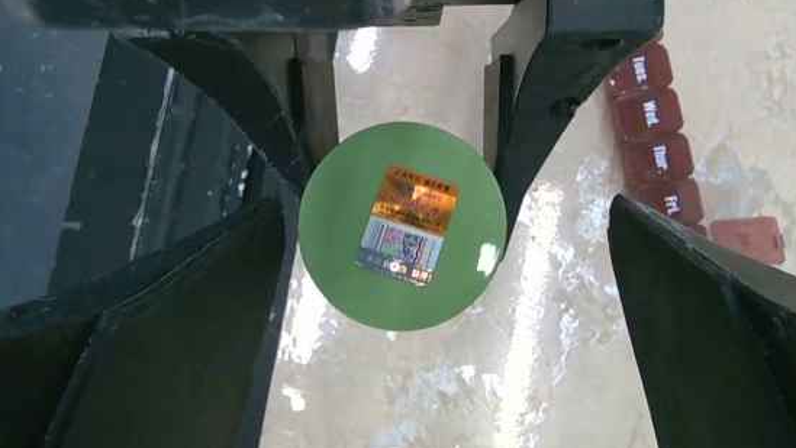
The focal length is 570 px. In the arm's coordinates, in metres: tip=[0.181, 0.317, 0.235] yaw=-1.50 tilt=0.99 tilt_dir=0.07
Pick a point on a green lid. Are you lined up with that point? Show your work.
Green lid: pixel (402, 263)
Spot straight below the gripper: (445, 209)
Gap right in the picture ≈ -0.010 m
Gap up in the picture ≈ -0.013 m
Picture right, in the arm's axes = (cos(yaw), sin(yaw)) = (cos(-1.50), sin(-1.50)) = (0.071, -0.997)
Picture up, in the arm's axes = (-sin(yaw), cos(yaw)) = (0.997, 0.071)
Move = gap right × picture right + gap up × picture up = -0.010 × (0.071, -0.997) + (-0.013) × (0.997, 0.071) = (-0.014, 0.009) m
Target = tip + move = (0.181, 0.317) + (-0.014, 0.009) = (0.167, 0.326) m
Distance to move = √((-0.014)² + 0.009²) = 0.017 m
Lined up (within 0.02 m)? 0.017 < 0.02, so yes
